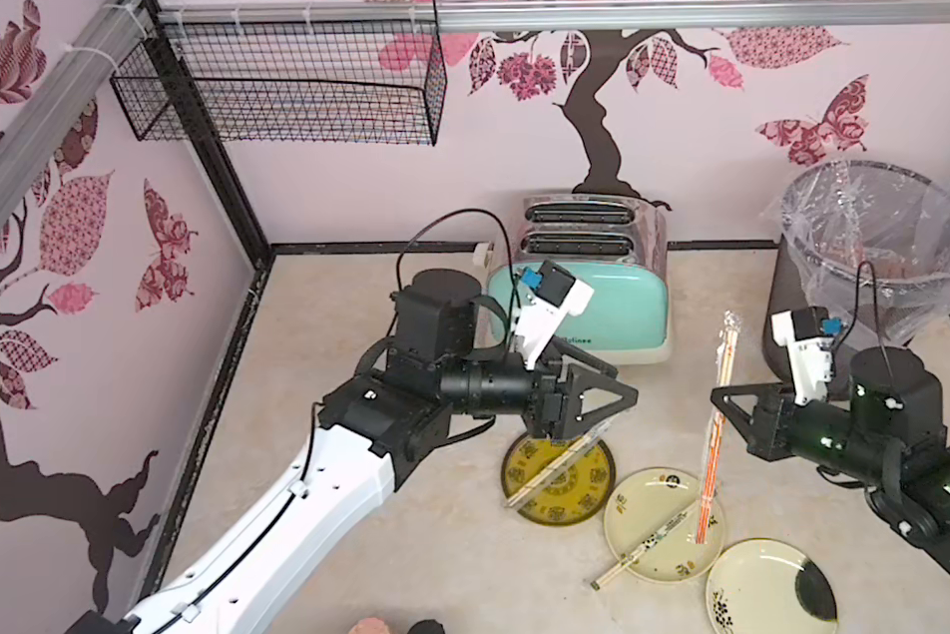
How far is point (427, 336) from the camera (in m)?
0.569
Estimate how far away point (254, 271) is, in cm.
126.1
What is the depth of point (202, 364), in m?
1.077
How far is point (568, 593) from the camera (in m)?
0.869
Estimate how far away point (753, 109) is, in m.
1.092
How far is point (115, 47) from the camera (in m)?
0.837
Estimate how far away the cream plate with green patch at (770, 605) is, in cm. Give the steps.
Physical size ~ 15.4 cm
Endpoints: (704, 605), (837, 605)
Size in the image = 837 - 704 = 133 px
Focal length ~ 720 px
Distance from the camera = focal length * physical size / size in the image = 720 * 15.4 / 133 = 83.4 cm
